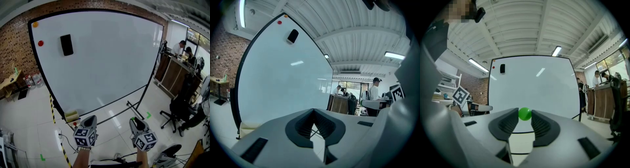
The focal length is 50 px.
Operator: What's the depth to the whiteboard at <534, 85> in inches? Reply in plain English.
Robot: It's roughly 19.7 in from the lens.
Operator: Distance of the black eraser at <502, 68> from the lens in inches? Reply in plain English.
Robot: That's 20.1 in.
Operator: In terms of depth, which comes first from the camera: pixel <564, 54> or the red magnet at <493, 67>? Reply in plain English.
Robot: The red magnet at <493, 67> sits closer.
Operator: Next, the distance between the whiteboard at <534, 85> and the black eraser at <502, 68>. [inches] Reply in plain English.
Robot: It's about 15.4 in.
